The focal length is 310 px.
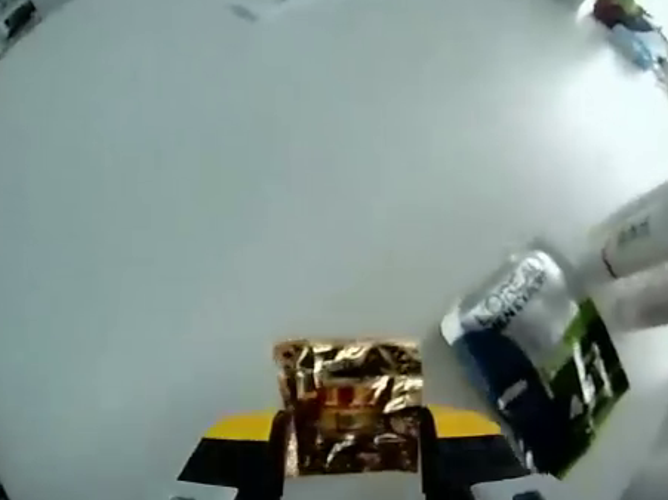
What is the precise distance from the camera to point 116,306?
151 mm

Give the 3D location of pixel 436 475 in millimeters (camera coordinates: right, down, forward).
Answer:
(25, 54, 59)

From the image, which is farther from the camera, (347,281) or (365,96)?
(365,96)

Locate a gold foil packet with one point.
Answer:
(350,407)

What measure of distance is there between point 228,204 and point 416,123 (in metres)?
0.138

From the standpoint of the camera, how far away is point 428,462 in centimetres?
6.7

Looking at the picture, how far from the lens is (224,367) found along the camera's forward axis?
0.147 m

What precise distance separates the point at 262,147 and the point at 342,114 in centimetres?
5.9

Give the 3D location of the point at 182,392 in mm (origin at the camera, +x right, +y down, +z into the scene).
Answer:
(-81, 74, 140)

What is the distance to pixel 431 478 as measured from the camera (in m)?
0.060

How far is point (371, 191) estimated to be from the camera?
18.3cm

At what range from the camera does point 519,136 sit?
213 mm

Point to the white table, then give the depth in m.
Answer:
[208, 209], 0.173 m

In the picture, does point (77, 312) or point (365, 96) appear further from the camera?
point (365, 96)

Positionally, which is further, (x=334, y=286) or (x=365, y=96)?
(x=365, y=96)

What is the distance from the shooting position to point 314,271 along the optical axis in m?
0.166

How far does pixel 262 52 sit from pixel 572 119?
0.306m

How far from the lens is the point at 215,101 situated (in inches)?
7.90

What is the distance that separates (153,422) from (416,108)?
265 mm
